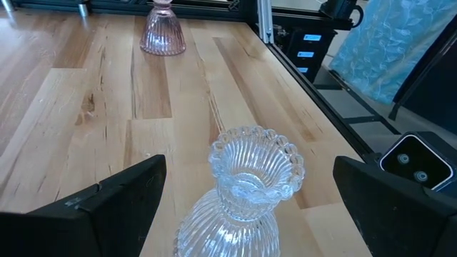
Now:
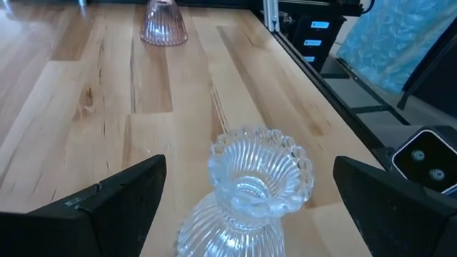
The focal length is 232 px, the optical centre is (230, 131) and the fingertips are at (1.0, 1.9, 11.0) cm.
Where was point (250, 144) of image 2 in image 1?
[248, 142]
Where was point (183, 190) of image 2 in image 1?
[182, 192]
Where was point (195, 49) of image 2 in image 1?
[193, 59]
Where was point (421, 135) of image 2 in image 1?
[405, 139]
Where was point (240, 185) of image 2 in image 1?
[238, 179]
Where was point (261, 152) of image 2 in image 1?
[257, 150]
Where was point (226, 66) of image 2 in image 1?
[222, 74]
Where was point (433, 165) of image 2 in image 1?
[416, 168]
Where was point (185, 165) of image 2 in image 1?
[184, 168]
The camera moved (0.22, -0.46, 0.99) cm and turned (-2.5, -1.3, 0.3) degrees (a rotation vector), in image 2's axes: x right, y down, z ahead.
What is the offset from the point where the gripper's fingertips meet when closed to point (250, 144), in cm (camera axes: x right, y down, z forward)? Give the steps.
In image 1: (248, 142)
Lens distortion: small
Without the rotation = (248, 142) rotated by (2.5, 1.3, -0.3) degrees = (253, 132)
Parallax in y = 132 - 144 = -12 px
Pixels from centre = 132 - 131 = 1 px
Depth = (focal length × move down - pixels from centre × move ahead) / parallax = (232 × (-0.46) - 1 × 0.99) / (-12) = (-106.72 - 0.99) / (-12) = -107.71 / (-12) = 9.0 cm
Right of the camera = (x - centre x) × depth / focal length = (250 - 230) × 9.0 / 232 = 0.8 cm
Down from the camera = (y - centre y) × depth / focal length = (144 - 131) × 9.0 / 232 = 0.5 cm
From the fingertips = (right, down, depth) - fingertips = (0.8, 0.5, 9.0) - (1.0, 1.9, 11.0) = (-0.2, -1.4, -2.0) cm
If I closed now, would that point be between the fingertips? no
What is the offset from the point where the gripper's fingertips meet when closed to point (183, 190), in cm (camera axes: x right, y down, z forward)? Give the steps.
In image 1: (182, 192)
Lens distortion: small
Without the rotation = (182, 192) rotated by (2.5, 1.3, -0.3) degrees = (188, 181)
Parallax in y = 181 - 190 = -9 px, too small to triangulate
Depth by eye ≈ 17.3 cm
Right of the camera = (x - centre x) × depth / focal length = (183 - 230) × 17.3 / 232 = -3.5 cm
Down from the camera = (y - centre y) × depth / focal length = (190 - 131) × 17.3 / 232 = 4.4 cm
From the fingertips = (right, down, depth) - fingertips = (-3.5, 4.4, 17.3) - (1.0, 1.9, 11.0) = (-4.5, 2.5, 6.3) cm
If I closed now, would that point be between the fingertips? no
